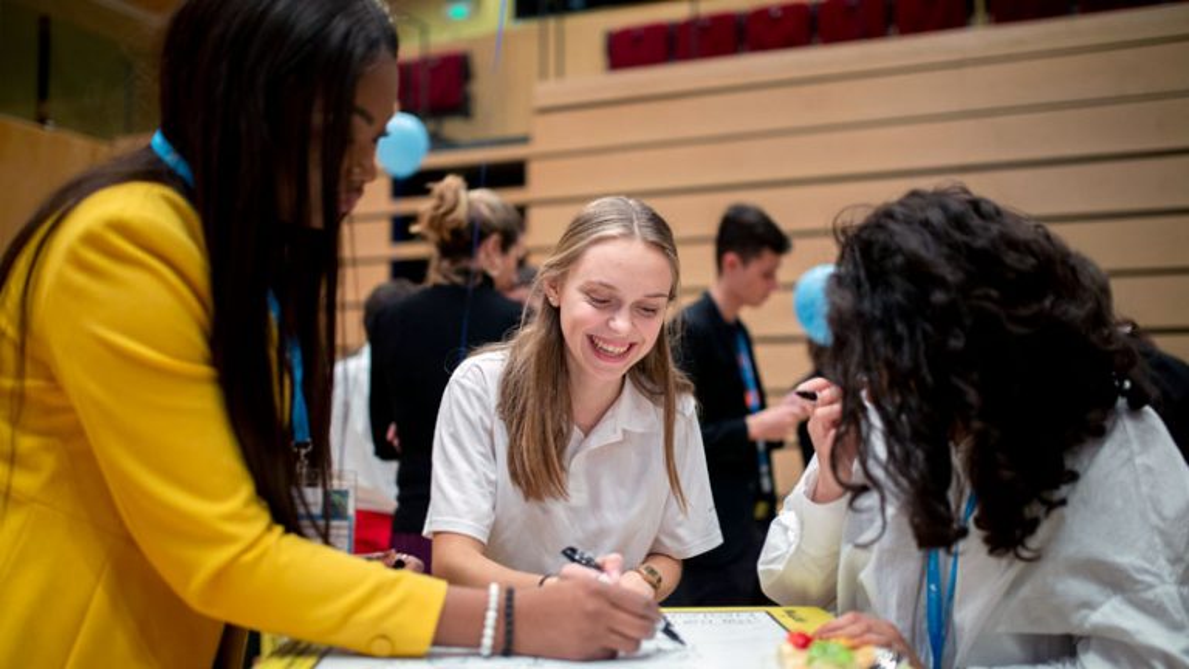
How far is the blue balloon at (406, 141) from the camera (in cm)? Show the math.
Opposite edges: (403, 111), (403, 179)
True size ≈ 24.7 cm
Size in the image = 179 - 111 = 68 px
Focal length ≈ 900 px
Distance from the camera = focal length · true size / size in the image = 900 · 24.7 / 68 = 326.9 cm
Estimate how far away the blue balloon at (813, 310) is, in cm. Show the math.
Opposite edges: (823, 263), (820, 346)
True size ≈ 26.8 cm
Size in the image = √((823 - 820)² + (346 - 263)²) = 83 px
Distance from the camera = focal length · true size / size in the image = 900 · 26.8 / 83 = 290.6 cm
